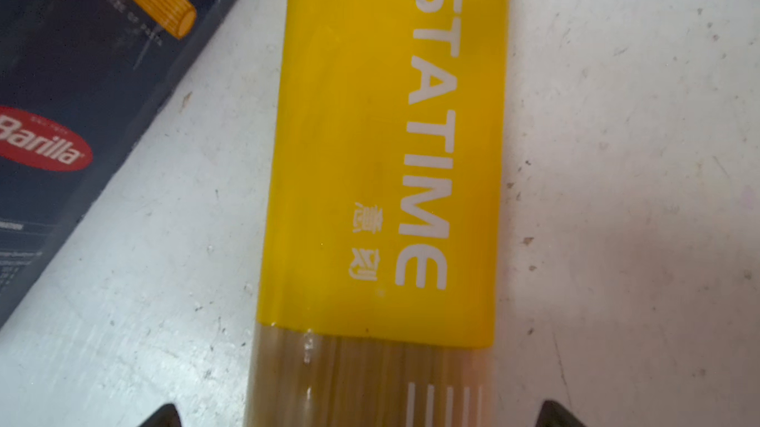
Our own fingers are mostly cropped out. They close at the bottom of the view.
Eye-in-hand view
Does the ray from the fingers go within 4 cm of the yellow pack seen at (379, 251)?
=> Yes
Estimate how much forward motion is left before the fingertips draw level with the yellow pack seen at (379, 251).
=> Approximately 37 mm
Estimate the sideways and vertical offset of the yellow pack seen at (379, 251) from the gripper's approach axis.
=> 10 mm right, then 24 mm up
